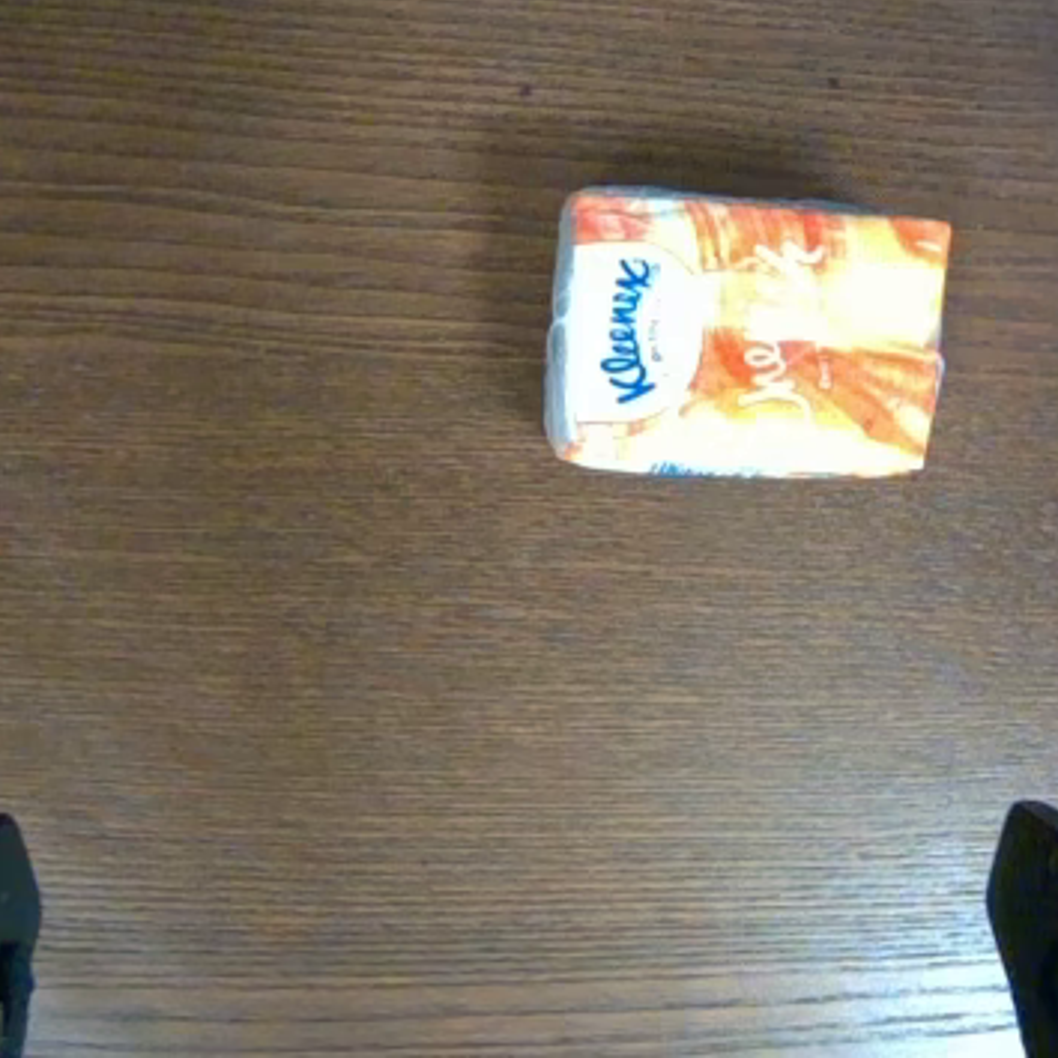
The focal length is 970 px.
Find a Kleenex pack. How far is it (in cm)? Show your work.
Location: (754, 339)
Opposite edges: (552, 325), (939, 353)
Apparent size = √((939 - 552)² + (353 - 325)²) = 388 px
Real size ≈ 7.7 cm
Distance from the camera = focal length × real size / apparent size = 970 × 7.7 / 388 = 19.2 cm
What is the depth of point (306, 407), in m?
0.209
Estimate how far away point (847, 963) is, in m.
0.228
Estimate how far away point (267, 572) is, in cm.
21.2
